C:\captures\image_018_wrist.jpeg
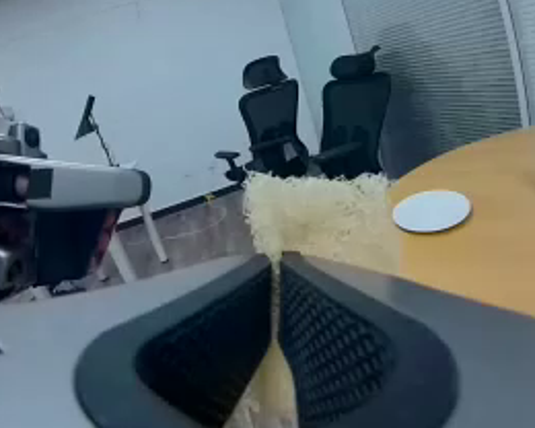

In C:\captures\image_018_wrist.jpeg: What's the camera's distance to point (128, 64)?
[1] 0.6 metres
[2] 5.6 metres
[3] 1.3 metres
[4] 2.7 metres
4
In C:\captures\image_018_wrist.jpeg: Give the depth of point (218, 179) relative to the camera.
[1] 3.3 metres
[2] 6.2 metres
1
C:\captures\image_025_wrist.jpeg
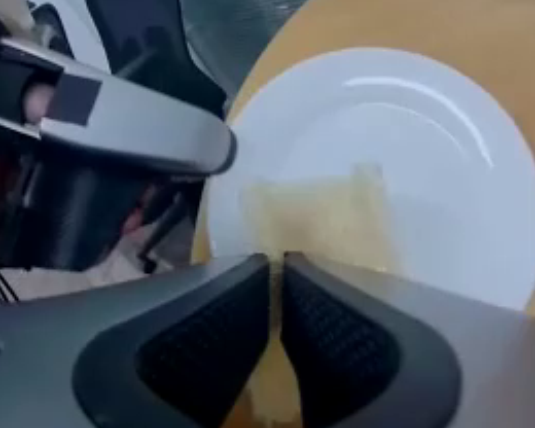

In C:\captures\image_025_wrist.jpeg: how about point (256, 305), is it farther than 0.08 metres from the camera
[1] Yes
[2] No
1
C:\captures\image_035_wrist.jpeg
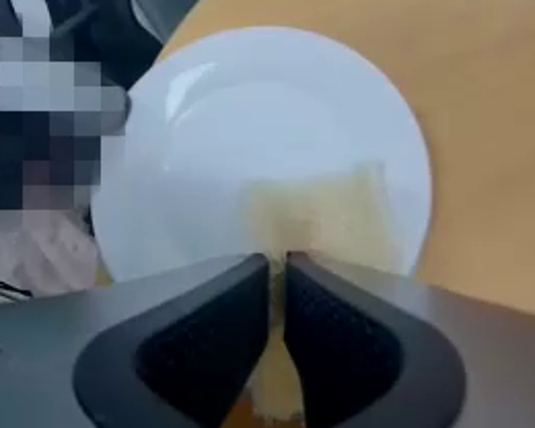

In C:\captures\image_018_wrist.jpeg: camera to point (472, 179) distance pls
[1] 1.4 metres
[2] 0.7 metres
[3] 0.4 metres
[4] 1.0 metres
2
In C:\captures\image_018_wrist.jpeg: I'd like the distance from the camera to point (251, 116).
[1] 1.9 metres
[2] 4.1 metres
1
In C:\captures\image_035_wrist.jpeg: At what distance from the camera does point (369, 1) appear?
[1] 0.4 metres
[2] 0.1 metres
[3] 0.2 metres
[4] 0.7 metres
3
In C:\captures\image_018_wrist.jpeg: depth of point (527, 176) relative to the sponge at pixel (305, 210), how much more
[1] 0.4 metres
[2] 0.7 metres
1
